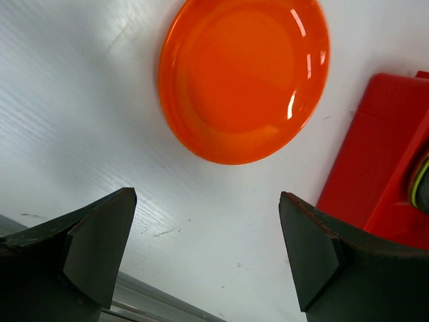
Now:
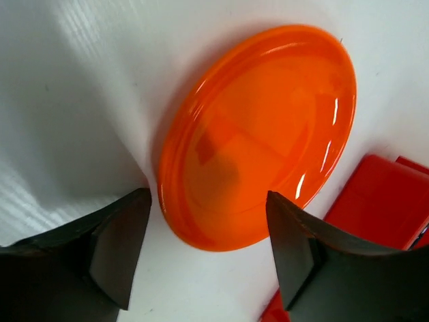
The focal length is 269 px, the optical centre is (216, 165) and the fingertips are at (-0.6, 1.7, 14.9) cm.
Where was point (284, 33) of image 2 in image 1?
out of view
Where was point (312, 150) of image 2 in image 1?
[297, 68]
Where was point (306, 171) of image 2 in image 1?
[296, 88]
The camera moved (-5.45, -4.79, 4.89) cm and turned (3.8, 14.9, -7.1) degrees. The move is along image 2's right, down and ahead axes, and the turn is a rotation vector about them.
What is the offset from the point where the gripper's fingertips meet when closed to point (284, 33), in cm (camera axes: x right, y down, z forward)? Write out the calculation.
In image 1: out of view, so can't triangulate
Estimated depth ≈ 13.1 cm
Right of the camera = (x − centre x) × depth ÷ focal length = (284 − 216) × 13.1 ÷ 269 = 3.3 cm
Down from the camera = (y − centre y) × depth ÷ focal length = (33 − 165) × 13.1 ÷ 269 = -6.4 cm
Offset = (right, down, depth) − fingertips = (3.3, -6.4, 13.1) − (-0.6, 1.7, 14.9) = (3.9, -8.1, -1.8) cm
Between the fingers? no
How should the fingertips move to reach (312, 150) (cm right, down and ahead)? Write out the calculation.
In image 1: (297, 68)
Lens distortion: small
Without the rotation = (297, 68) rotated by (-3.8, -14.9, 7.1) degrees = (233, 98)
Shift in x = 233 − 312 = -79 px
Pixels from centre = 233 − 216 = 17 px
Depth = (focal length × move right − pixels from centre × move ahead) ÷ shift = (269 × (-5.45) − 17 × 4.89) ÷ (-79) = (-1466.05 − 83.13) ÷ (-79) = -1549.18 ÷ (-79) = 19.6 cm
Right of the camera = (x − centre x) × depth ÷ focal length = (312 − 216) × 19.6 ÷ 269 = 7.0 cm
Down from the camera = (y − centre y) × depth ÷ focal length = (150 − 165) × 19.6 ÷ 269 = -1.1 cm
Offset = (right, down, depth) − fingertips = (7.0, -1.1, 19.6) − (-0.6, 1.7, 14.9) = (7.6, -2.8, 4.7) cm
Between the fingers? no
